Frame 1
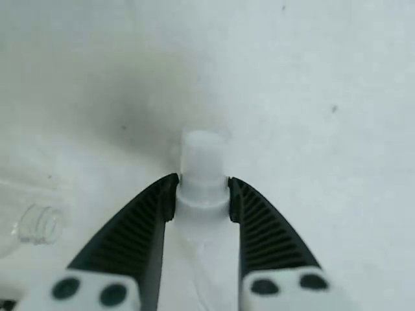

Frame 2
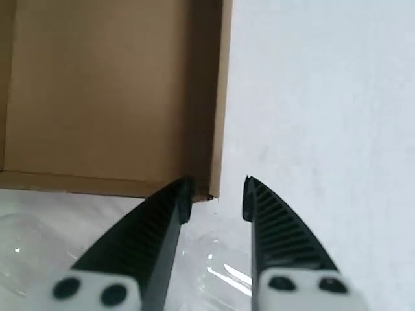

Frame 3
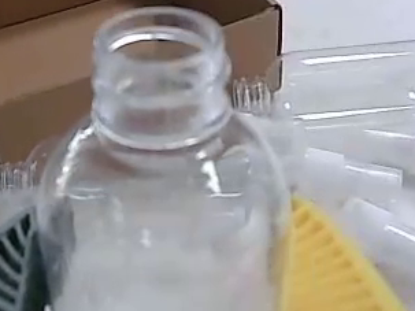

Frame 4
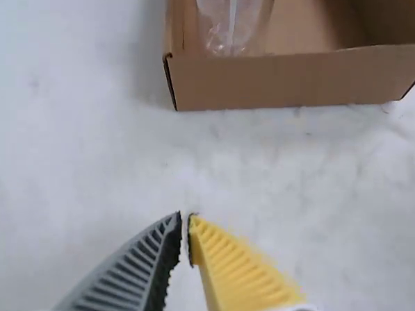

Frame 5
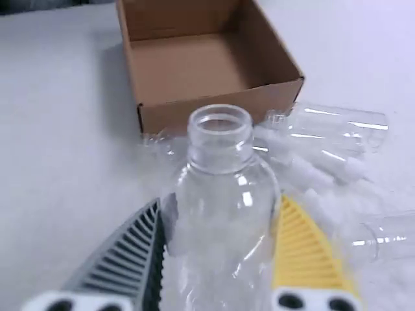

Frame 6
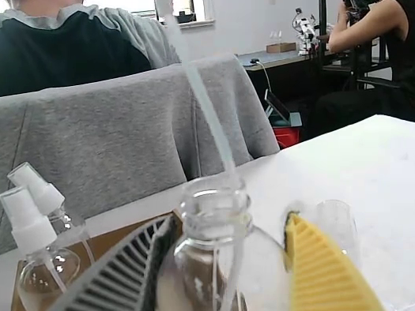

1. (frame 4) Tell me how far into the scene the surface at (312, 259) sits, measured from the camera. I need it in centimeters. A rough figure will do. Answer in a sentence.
Seen from the camera, the surface at (312, 259) lies at a depth of 17 cm.
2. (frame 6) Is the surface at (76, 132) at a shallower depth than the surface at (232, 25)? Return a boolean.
True
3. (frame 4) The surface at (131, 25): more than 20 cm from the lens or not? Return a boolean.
True
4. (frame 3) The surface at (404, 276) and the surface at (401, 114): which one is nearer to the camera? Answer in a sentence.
In the depth comparison of the surface at (404, 276) and the surface at (401, 114), the closer one is the surface at (404, 276).
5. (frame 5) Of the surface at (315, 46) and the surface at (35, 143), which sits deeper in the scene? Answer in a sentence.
In terms of distance to the camera, between the surface at (315, 46) and the surface at (35, 143) the larger belongs to the surface at (315, 46).
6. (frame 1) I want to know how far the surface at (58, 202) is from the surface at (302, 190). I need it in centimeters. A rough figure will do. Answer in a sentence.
The distance from the surface at (58, 202) to the surface at (302, 190) is 14 cm.
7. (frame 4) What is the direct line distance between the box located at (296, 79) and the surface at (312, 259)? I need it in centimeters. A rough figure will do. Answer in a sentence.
Measured in 3D, the distance from the box located at (296, 79) to the surface at (312, 259) is 11 cm.
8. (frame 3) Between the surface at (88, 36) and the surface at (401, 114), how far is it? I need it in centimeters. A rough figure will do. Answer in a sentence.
The distance separating the surface at (401, 114) and the surface at (88, 36) is roughly 20 cm.
